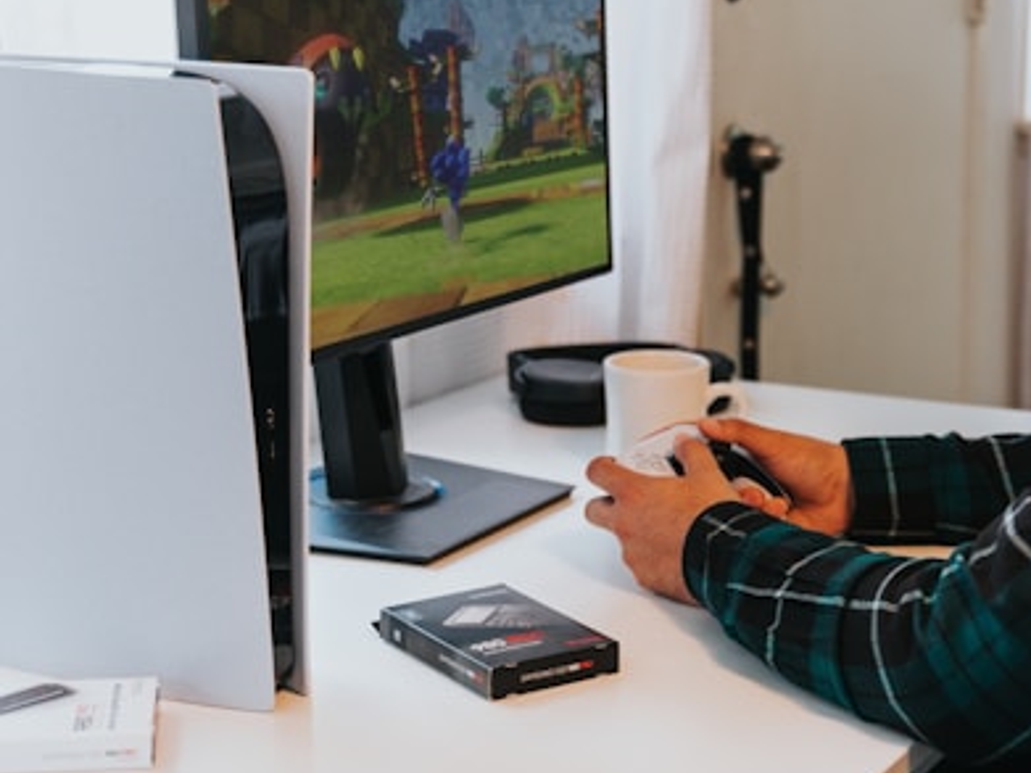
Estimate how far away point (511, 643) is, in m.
1.218
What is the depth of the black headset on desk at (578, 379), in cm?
179.6
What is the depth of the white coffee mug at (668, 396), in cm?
162.7
